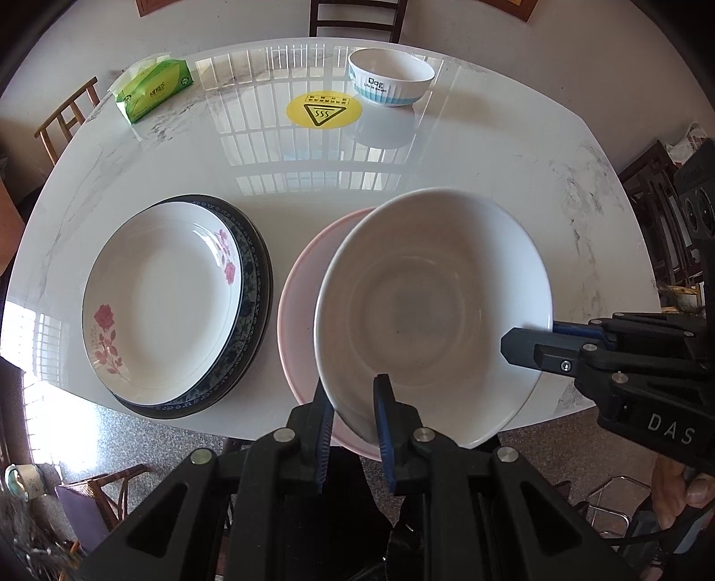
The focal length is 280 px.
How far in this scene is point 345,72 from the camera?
1.037ft

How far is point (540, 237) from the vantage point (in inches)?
10.59

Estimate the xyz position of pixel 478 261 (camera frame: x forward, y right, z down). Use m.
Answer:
(0.136, 0.068, -0.026)

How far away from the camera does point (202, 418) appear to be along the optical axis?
191 mm

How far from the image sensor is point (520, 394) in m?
0.115

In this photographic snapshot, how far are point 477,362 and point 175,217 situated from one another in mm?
257

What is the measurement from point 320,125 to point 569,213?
1.205 feet

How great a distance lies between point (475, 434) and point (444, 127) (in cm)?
36.4

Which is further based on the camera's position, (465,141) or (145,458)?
(145,458)

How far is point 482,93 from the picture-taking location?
34.6 cm

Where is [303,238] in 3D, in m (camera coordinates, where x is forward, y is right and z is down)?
(0.236, -0.044, -0.062)

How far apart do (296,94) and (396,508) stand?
1161mm

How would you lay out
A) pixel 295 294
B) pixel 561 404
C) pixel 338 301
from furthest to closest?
pixel 561 404 → pixel 295 294 → pixel 338 301

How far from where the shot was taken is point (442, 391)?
0.145m

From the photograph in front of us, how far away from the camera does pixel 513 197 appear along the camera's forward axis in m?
0.279

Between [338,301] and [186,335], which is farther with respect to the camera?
[186,335]

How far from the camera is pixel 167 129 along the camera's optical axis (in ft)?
0.860
